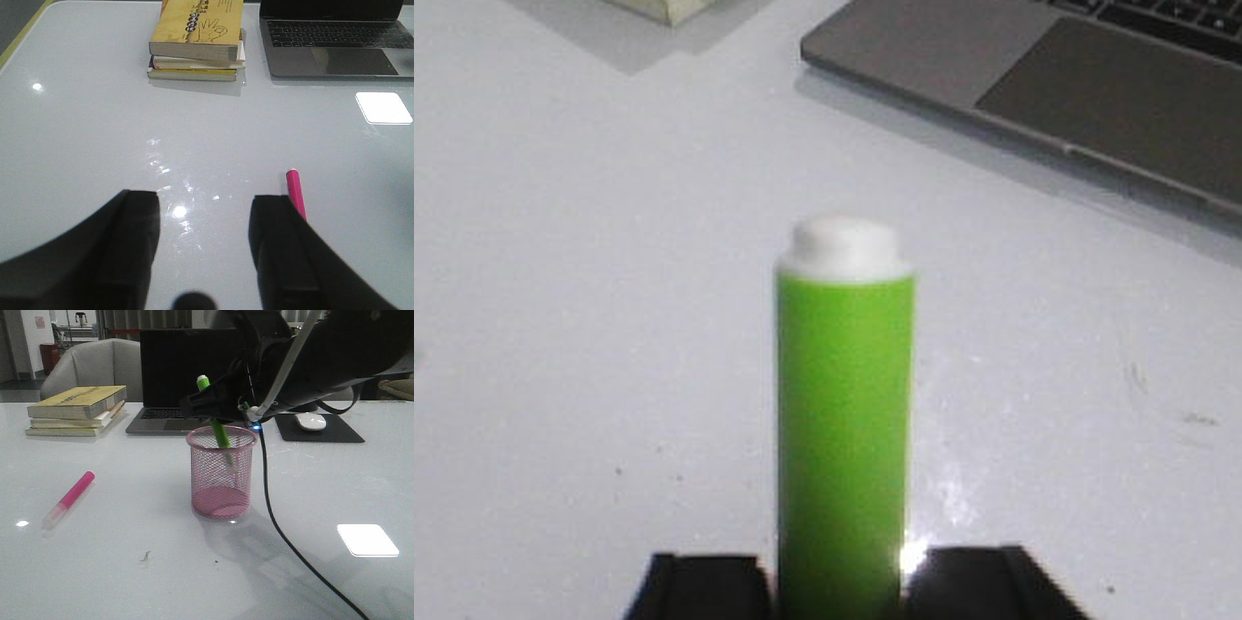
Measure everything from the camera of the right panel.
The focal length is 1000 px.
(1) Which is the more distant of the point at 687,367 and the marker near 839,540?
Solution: The point at 687,367.
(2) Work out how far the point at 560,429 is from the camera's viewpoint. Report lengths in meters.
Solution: Approx. 0.295 m.
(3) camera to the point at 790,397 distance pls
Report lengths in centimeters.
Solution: Approx. 10.2 cm.
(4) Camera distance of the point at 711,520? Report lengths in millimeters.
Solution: Approx. 274 mm.
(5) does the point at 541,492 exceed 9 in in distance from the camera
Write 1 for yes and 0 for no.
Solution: 1
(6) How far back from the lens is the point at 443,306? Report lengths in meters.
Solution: Approx. 0.330 m.
